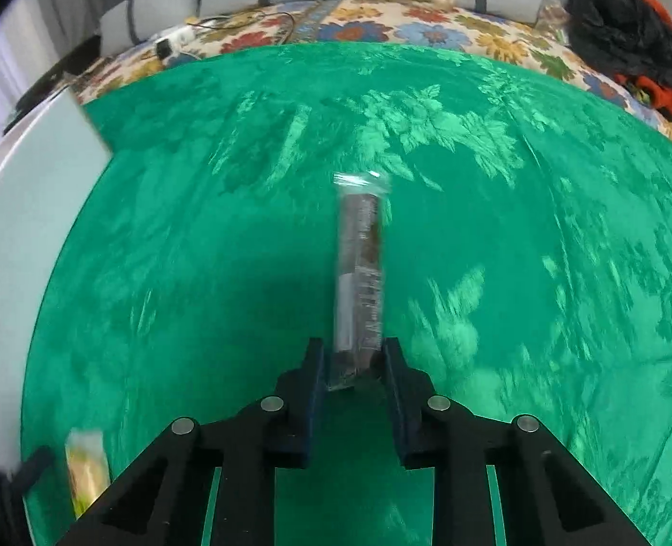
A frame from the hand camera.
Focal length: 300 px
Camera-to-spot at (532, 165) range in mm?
176 mm.
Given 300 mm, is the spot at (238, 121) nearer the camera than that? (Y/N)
Y.
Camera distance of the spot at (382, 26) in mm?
493 mm.
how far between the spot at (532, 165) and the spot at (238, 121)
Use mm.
239 mm.
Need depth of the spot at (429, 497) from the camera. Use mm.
98 mm.
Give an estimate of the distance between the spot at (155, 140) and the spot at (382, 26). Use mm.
577 mm.
